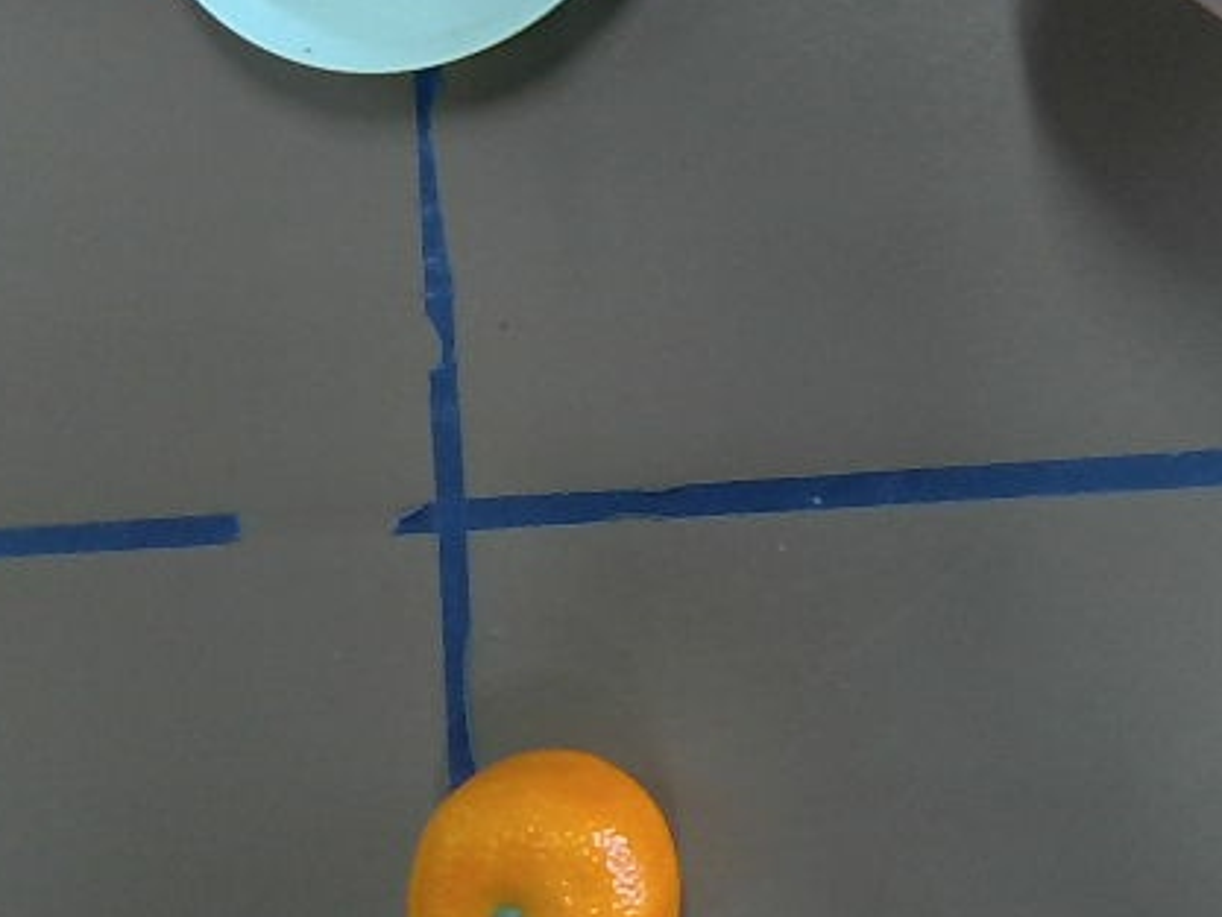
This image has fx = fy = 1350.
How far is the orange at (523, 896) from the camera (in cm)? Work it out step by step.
Actual size ≈ 7.2 cm
Edges: (408, 896), (678, 896)
Apparent size = 678 − 408 = 270 px
Depth = focal length × actual size / apparent size = 1350 × 7.2 / 270 = 36.0 cm
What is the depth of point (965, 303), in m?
0.390
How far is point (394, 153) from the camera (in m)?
0.433
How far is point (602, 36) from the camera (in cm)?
42.0
